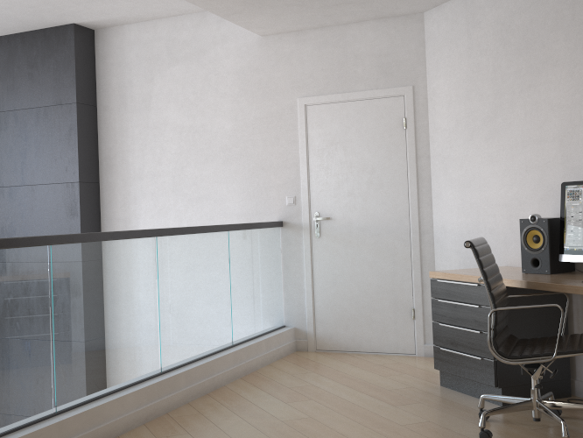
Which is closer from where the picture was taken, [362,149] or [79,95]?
[362,149]

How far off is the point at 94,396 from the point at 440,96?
344 cm

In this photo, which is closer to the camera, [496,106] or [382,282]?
[496,106]

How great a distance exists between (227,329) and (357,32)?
2632 mm

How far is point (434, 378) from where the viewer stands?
213 inches

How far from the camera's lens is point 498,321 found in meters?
3.96

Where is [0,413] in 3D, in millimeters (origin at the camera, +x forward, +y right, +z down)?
(3481, -1326, 884)

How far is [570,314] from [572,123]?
115 cm

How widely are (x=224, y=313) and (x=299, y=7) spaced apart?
7.66 ft

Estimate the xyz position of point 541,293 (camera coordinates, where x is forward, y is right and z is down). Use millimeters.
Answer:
(4736, 1475, 436)

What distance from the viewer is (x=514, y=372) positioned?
4.65 meters

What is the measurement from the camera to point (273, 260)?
6477 mm

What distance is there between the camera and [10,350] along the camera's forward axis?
3.55 meters

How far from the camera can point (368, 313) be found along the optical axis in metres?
6.38

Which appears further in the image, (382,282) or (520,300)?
(382,282)

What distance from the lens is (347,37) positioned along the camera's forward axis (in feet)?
21.0

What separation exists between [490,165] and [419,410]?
72.9 inches

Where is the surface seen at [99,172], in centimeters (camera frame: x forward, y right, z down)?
(732, -184, -45)

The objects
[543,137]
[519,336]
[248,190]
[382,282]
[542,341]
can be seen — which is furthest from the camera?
[248,190]

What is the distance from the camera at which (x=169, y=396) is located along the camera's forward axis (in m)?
4.66

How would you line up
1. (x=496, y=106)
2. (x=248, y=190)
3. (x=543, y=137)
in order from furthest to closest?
(x=248, y=190) → (x=496, y=106) → (x=543, y=137)

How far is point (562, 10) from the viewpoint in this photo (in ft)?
15.8

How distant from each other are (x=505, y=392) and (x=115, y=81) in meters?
4.54
